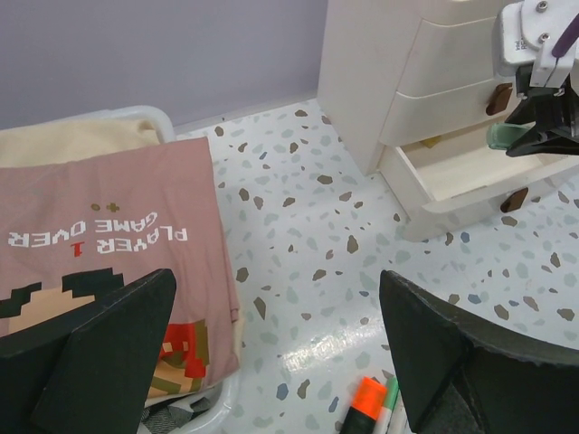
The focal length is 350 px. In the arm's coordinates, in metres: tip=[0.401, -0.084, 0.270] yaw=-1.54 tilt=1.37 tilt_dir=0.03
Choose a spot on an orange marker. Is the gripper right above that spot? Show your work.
Orange marker: pixel (365, 410)
Spot straight below the gripper: (282, 365)
Offset right in the image: about 0.081 m
Offset up in the image: about -0.044 m
Image right, in the arm's axes = (cos(yaw), sin(yaw)) = (cos(-1.54), sin(-1.54)) = (0.031, -1.000)
Image up, in the arm's axes = (-sin(yaw), cos(yaw)) = (1.000, 0.031)
Move = offset right * image right + offset up * image up = 0.081 * (0.031, -1.000) + (-0.044) * (1.000, 0.031) = (-0.041, -0.082) m
Goal = tip + move = (0.401, -0.084) + (-0.041, -0.082) = (0.360, -0.166) m
Length of the move = sqrt((-0.041)^2 + (-0.082)^2) = 0.092 m
Lined up (within 0.02 m)? 0.092 >= 0.02, so no
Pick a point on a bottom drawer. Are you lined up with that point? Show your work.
Bottom drawer: pixel (453, 184)
Spot straight below the gripper: (282, 365)
Offset right in the image: about 0.236 m
Offset up in the image: about 0.234 m
Image right, in the arm's axes = (cos(yaw), sin(yaw)) = (cos(-1.54), sin(-1.54)) = (0.031, -1.000)
Image up, in the arm's axes = (-sin(yaw), cos(yaw)) = (1.000, 0.031)
Move = offset right * image right + offset up * image up = 0.236 * (0.031, -1.000) + 0.234 * (1.000, 0.031) = (0.241, -0.229) m
Goal = tip + move = (0.401, -0.084) + (0.241, -0.229) = (0.642, -0.313) m
Length of the move = sqrt(0.241^2 + (-0.229)^2) = 0.332 m
Lined up (within 0.02 m)? 0.332 >= 0.02, so no
